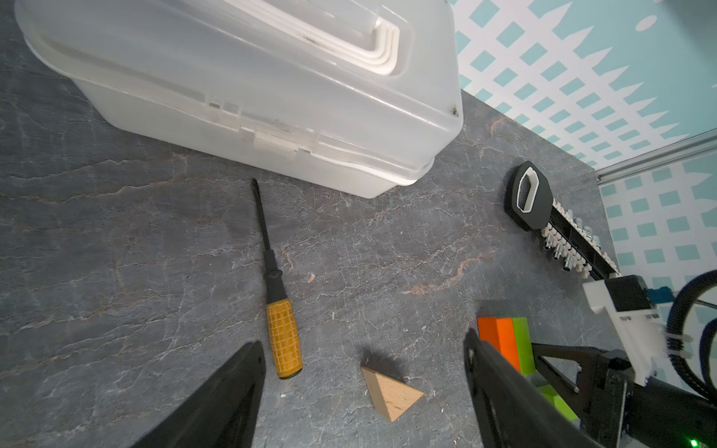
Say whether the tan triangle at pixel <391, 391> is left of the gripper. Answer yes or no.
No
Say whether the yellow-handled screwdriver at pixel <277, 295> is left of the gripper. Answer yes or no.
Yes
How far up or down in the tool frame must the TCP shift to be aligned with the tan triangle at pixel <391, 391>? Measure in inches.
Down 5.4in
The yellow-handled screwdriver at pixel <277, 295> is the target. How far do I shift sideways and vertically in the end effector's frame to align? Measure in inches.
Left 2.8in / down 2.4in
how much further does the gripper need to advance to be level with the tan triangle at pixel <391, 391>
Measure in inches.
Around 2.7in
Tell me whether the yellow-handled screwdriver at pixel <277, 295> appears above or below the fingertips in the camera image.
Above
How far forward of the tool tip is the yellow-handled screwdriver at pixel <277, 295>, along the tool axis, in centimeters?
Around 9.8cm
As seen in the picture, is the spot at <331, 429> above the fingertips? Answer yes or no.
No
